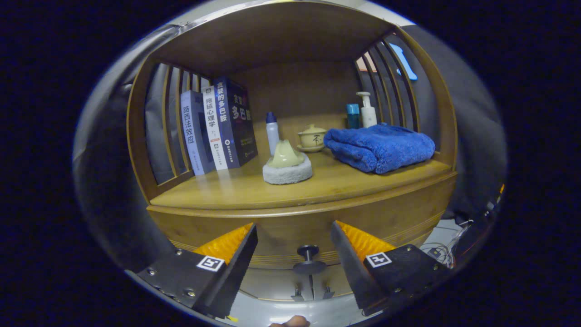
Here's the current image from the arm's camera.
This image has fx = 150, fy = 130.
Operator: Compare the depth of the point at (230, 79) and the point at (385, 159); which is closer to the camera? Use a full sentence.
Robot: Measured from the camera, the closer of the point at (230, 79) and the point at (385, 159) is the point at (385, 159).
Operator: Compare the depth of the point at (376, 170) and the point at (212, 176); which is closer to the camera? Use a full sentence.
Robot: Measured from the camera, the closer of the point at (376, 170) and the point at (212, 176) is the point at (376, 170).
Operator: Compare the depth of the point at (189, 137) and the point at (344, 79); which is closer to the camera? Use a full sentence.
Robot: Measured from the camera, the closer of the point at (189, 137) and the point at (344, 79) is the point at (189, 137).
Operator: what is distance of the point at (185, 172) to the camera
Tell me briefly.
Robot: The scene depth at the point at (185, 172) is 290 millimeters.
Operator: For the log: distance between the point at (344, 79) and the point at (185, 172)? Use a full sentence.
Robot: The point at (185, 172) lies at a distance from the point at (344, 79) of about 589 millimeters.
